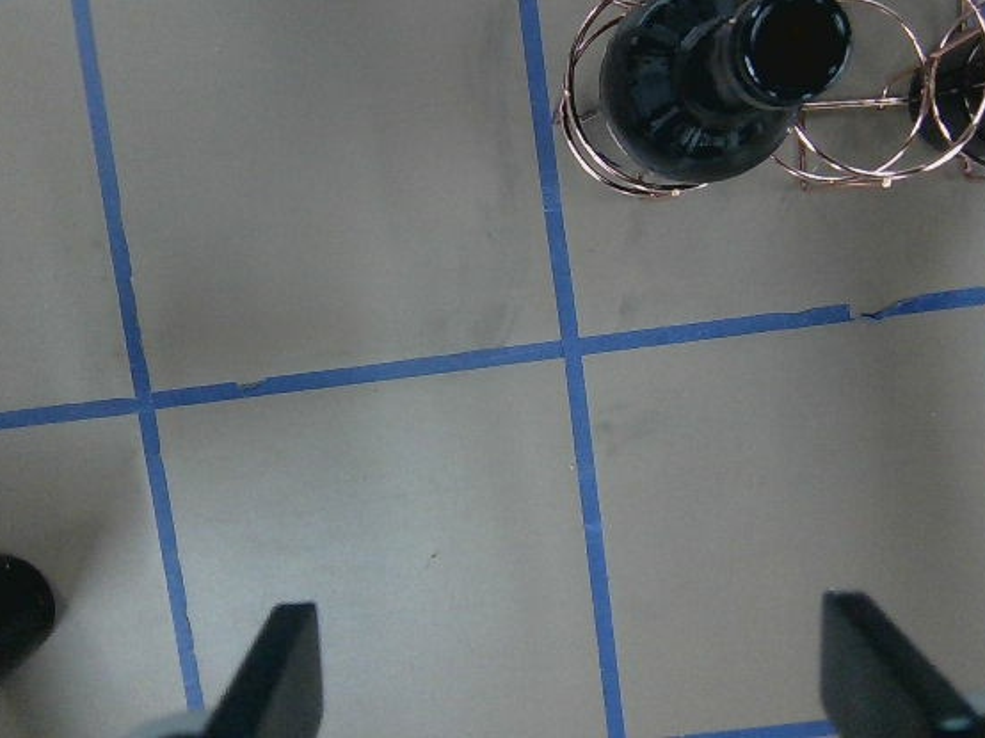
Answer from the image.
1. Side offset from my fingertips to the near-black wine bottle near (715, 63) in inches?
Right 1.8 inches
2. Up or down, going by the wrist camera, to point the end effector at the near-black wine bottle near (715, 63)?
Up
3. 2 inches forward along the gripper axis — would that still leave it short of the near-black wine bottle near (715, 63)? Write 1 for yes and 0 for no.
1
